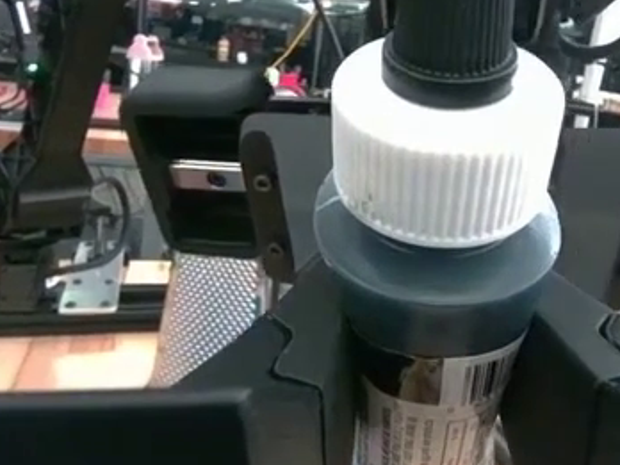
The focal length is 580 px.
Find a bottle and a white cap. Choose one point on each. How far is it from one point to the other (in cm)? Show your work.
Bottle: at (437, 216), depth ≈ 6.2 cm
White cap: at (440, 170), depth ≈ 5.9 cm
Gap across the image ≈ 0.5 cm
Depth gap = 6.2 − 5.9 = 0.3 cm
Straight-line distance = √(gap across the image² + depth gap²) = √(0.5² + 0.3²) = 0.6 cm
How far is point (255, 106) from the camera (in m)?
0.158
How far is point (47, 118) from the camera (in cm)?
46.7
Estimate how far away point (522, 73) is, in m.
0.063
